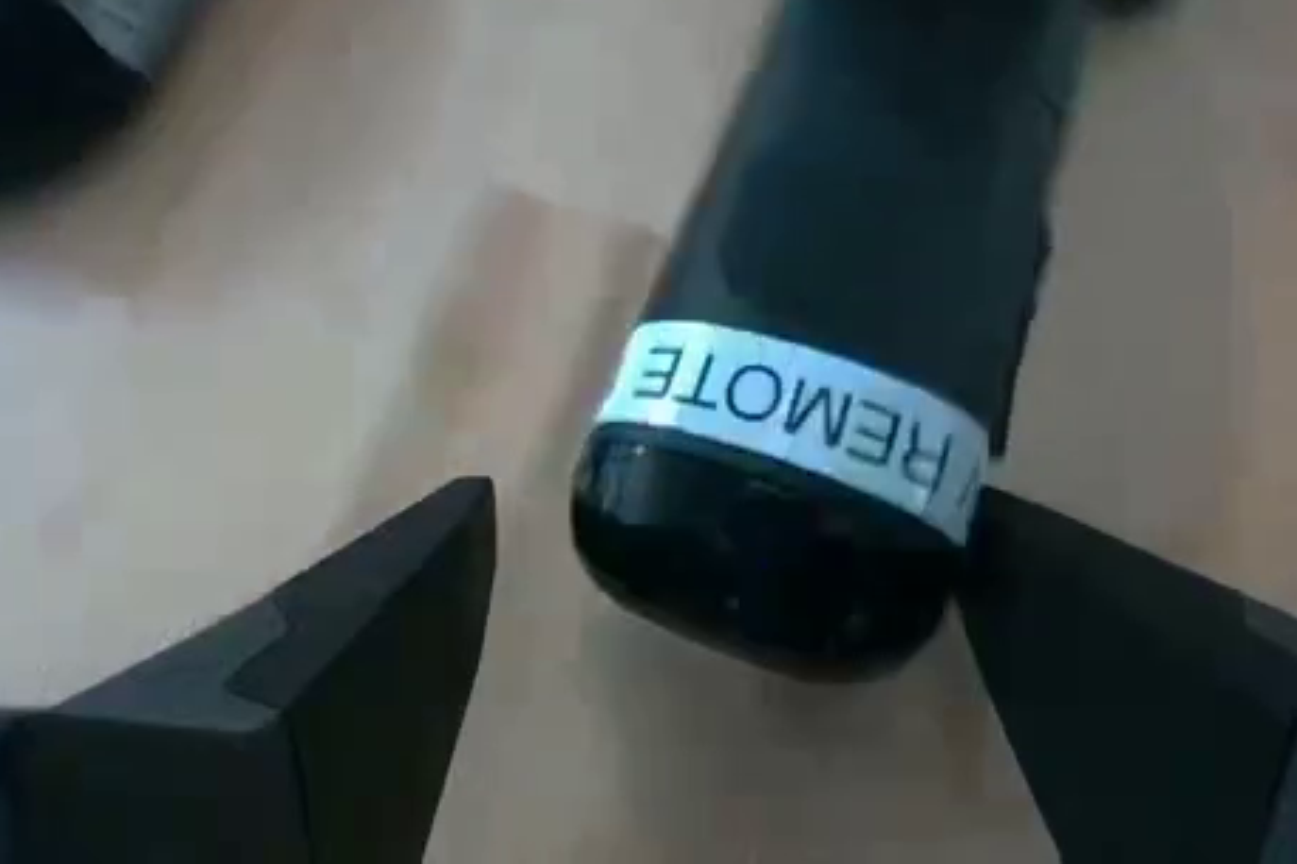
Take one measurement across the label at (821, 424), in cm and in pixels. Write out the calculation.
Physical span ≈ 4.0 cm
Endpoints: (623, 358), (981, 477)
Span in pixels = √((981 − 623)² + (477 − 358)²) = 377 px
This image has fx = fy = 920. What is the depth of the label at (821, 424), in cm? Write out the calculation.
Distance from the camera = focal length × physical span ÷ span in pixels = 920 × 4.0 ÷ 377 = 9.8 cm
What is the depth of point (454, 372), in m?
0.130
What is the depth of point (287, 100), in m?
0.145
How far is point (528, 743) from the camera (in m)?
0.115
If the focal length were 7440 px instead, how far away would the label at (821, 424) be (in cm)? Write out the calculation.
Distance from the camera = focal length × physical span ÷ span in pixels = 7440 × 4.0 ÷ 377 = 78.9 cm
